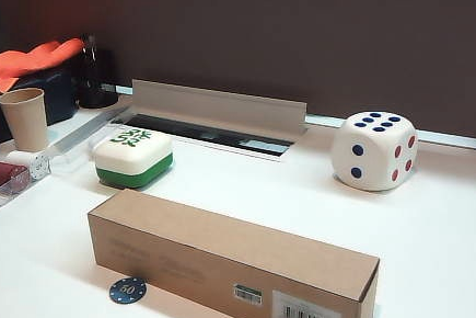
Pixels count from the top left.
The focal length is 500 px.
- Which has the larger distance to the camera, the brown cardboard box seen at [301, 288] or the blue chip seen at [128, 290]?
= blue chip
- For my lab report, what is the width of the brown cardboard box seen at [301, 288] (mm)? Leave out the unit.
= 88
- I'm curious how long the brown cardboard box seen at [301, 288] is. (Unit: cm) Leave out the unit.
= 29.0
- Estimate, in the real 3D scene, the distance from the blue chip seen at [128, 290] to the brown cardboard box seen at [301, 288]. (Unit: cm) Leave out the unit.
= 18.8
